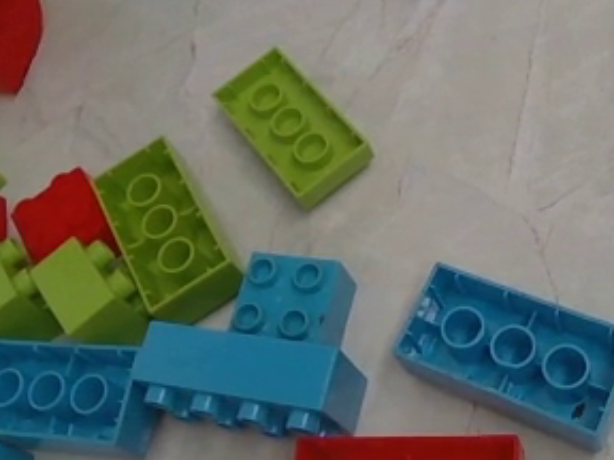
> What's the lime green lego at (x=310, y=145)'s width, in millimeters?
Close to 32 millimeters.
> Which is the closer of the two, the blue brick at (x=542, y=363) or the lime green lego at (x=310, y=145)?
Going with the blue brick.
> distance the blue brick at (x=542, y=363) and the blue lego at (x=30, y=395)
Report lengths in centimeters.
Close to 16.2 centimeters.
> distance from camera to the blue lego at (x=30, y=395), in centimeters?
Around 26.7 centimeters.
